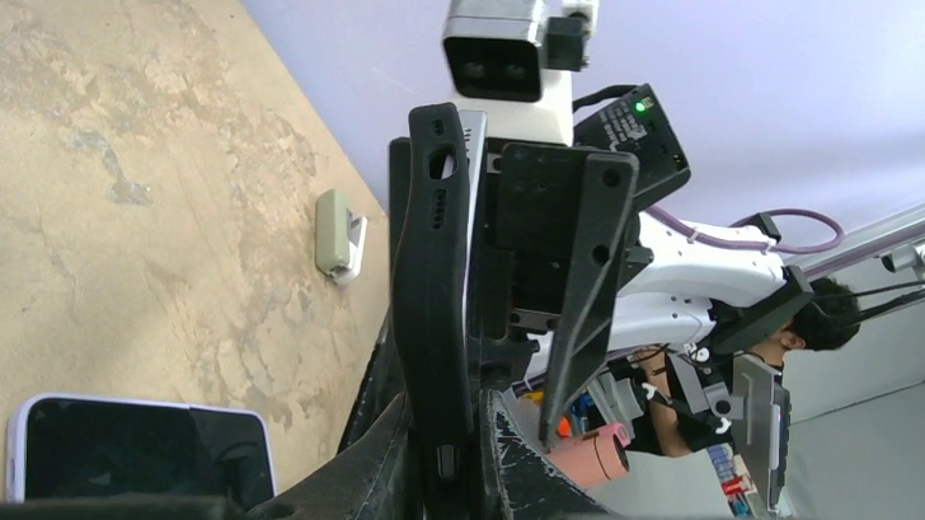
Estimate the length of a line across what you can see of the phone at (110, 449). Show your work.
Actual span ~ 14.9 cm
Opposite edges: (8, 446), (270, 456)
Apparent span = sqrt((270 - 8)**2 + (456 - 446)**2) = 262 px
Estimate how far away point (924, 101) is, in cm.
66.9
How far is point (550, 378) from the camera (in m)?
0.212
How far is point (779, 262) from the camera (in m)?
0.491
